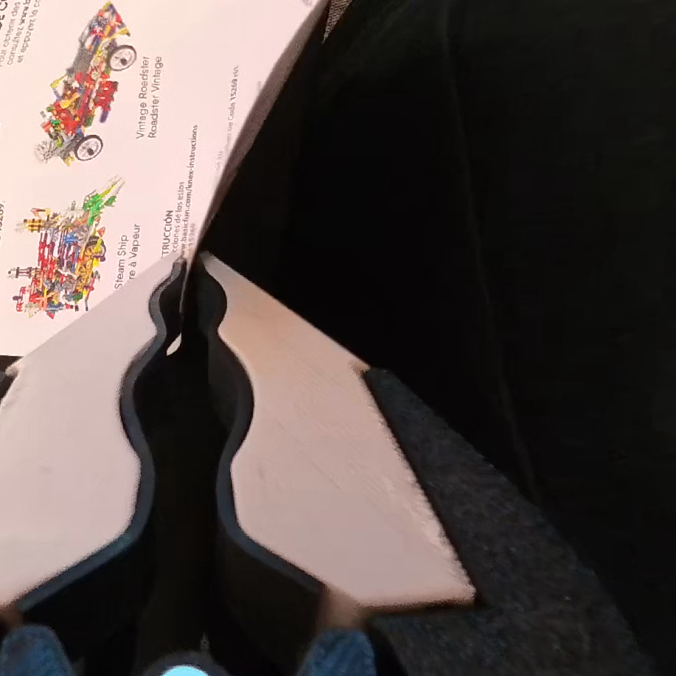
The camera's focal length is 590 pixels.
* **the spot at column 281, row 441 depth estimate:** 0.08 meters.
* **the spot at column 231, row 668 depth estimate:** 0.17 meters.
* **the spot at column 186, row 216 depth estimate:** 0.14 meters.
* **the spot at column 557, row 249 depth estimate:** 0.17 meters.
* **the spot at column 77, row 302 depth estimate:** 0.16 meters.
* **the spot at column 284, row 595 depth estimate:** 0.07 meters.
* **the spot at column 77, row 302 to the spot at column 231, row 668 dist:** 0.12 meters.
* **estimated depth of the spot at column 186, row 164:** 0.14 meters.
